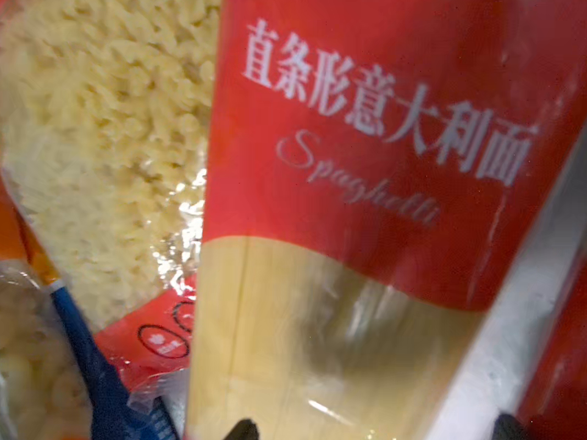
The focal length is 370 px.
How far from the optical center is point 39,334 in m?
0.227

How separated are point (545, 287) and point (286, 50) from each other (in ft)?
0.271

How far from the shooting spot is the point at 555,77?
0.055 m

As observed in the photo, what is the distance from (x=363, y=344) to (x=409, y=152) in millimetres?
44

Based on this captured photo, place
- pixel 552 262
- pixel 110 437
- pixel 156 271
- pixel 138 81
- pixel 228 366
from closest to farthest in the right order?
pixel 552 262 → pixel 228 366 → pixel 138 81 → pixel 156 271 → pixel 110 437

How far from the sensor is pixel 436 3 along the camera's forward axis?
0.057m

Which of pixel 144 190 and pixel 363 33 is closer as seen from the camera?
pixel 363 33

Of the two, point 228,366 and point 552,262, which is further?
point 228,366

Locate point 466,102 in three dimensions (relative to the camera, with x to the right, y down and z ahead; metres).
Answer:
(0.030, -0.019, 0.060)

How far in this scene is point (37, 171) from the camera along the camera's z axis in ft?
0.563

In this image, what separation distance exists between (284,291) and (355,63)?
2.00 inches

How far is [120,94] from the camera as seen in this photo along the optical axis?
0.136 meters

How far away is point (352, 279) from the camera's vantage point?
0.268 ft

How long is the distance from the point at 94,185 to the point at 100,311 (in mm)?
59

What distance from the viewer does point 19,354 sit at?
21.6 centimetres

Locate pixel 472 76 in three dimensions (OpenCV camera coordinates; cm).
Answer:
(3.0, -2.3, 5.8)

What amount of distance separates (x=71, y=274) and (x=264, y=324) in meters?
0.129

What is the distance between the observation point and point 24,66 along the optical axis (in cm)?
15.3

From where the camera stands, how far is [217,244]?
0.330ft

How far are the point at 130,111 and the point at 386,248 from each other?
103 mm

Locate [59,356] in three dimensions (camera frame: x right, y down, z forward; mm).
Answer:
(-118, 67, 224)

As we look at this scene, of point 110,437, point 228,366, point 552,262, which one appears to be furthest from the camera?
point 110,437

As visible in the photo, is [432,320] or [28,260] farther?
[28,260]
